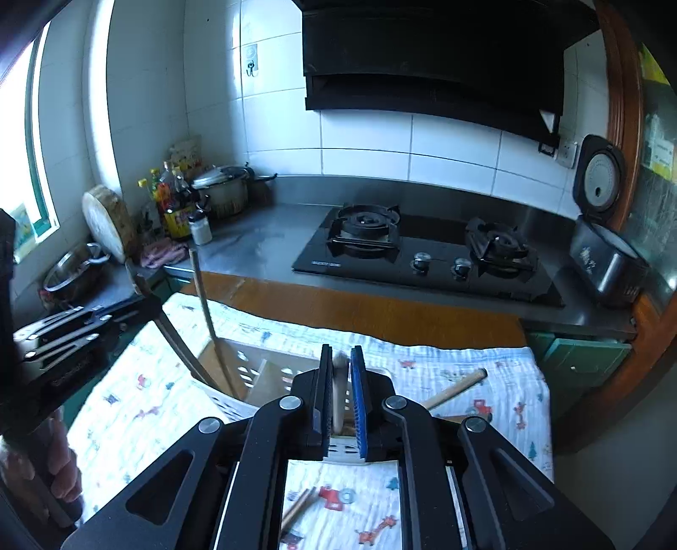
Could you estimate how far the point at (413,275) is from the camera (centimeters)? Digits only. 61.9
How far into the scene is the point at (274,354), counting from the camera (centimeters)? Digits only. 24.9
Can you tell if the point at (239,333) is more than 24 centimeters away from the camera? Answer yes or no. yes
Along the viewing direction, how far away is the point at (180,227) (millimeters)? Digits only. 767
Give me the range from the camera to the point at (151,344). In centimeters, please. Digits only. 42.4
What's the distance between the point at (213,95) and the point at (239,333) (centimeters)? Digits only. 103.1
